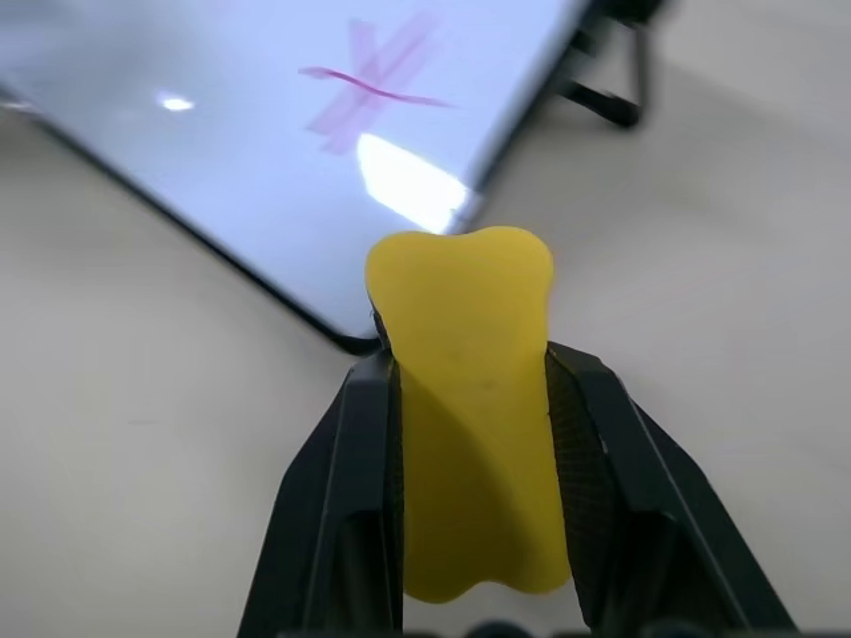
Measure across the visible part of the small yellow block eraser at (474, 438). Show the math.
Physical size ≈ 6.1 cm
Edge pixels: (456, 237), (488, 580)
Size in pixels = √((488 - 456)² + (580 - 237)²) = 344 px
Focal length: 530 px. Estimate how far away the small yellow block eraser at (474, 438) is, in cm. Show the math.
Depth = focal length × physical size / size in pixels = 530 × 6.1 / 344 = 9.4 cm
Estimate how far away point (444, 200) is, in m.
0.150
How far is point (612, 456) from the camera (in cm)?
6.5
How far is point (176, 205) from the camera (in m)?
0.175
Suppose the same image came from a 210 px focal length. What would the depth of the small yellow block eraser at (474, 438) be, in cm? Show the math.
Depth = focal length × physical size / size in pixels = 210 × 6.1 / 344 = 3.7 cm
